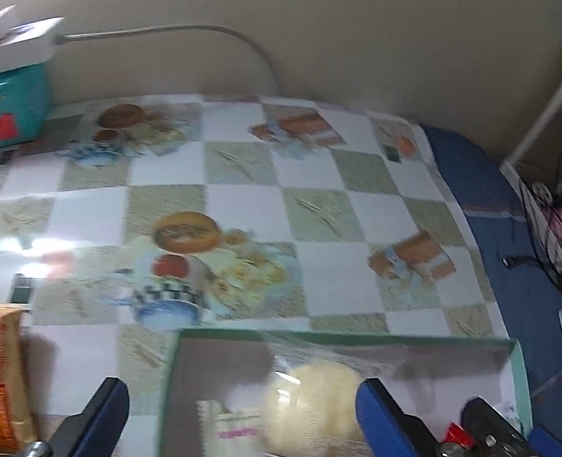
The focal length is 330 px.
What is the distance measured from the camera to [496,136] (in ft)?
1.610

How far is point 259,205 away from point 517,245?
0.342 m

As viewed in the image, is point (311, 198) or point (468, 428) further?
point (311, 198)

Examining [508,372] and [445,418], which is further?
[508,372]

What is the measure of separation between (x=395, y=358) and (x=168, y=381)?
6.23 inches

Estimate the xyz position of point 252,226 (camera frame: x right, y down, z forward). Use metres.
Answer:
(-0.023, -0.001, 0.260)

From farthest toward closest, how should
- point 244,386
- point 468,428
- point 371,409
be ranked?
point 244,386 → point 468,428 → point 371,409

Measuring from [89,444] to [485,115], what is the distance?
60.6cm

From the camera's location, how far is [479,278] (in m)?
0.298

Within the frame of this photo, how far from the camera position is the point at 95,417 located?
0.070m

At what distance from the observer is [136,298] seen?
203mm

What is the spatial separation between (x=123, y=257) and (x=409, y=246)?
242 millimetres

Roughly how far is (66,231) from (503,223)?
0.485 m

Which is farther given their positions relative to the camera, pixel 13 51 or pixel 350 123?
pixel 350 123

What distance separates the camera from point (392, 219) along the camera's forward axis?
0.306 metres

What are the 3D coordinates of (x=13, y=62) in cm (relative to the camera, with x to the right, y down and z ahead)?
(-22.6, -16.7, 19.9)

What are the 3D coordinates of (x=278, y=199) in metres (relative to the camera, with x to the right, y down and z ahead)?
(-0.002, -0.025, 0.285)

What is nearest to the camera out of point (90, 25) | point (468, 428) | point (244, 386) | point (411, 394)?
point (468, 428)

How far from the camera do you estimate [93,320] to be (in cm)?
18.6

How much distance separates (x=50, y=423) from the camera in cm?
13.8

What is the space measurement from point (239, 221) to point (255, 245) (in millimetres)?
25

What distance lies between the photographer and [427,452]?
0.066 metres

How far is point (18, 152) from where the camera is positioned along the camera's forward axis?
0.259m
